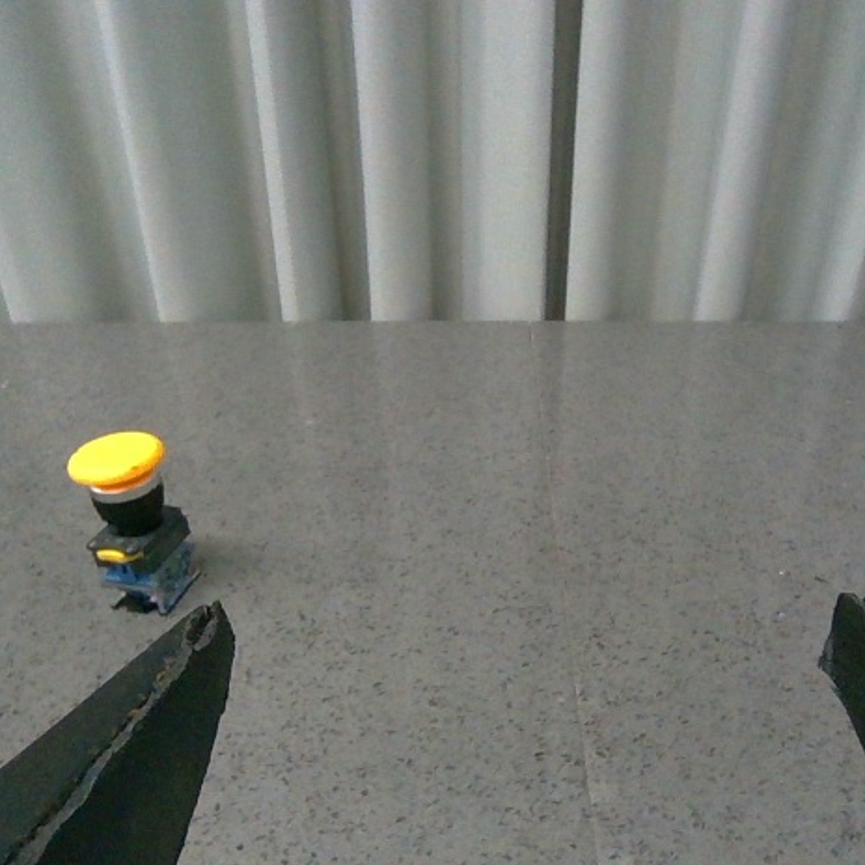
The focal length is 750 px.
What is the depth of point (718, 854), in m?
0.24
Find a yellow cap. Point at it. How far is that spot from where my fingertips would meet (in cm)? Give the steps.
Where the fingertips would meet: at (506, 622), depth ≈ 10.0 cm
Yellow cap: at (118, 461), depth ≈ 30.7 cm
Ahead = object depth - fingertip depth = 30.7 - 10.0 = 20.7 cm
Right of the fingertips ≈ -14.5 cm
Down from the fingertips ≈ -2.0 cm
Distance = √(ahead² + right² + down²) = √(20.7² + (-14.5)² + (-2.0)²) = 25.4 cm
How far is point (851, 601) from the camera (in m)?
0.10
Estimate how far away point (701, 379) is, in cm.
55.5
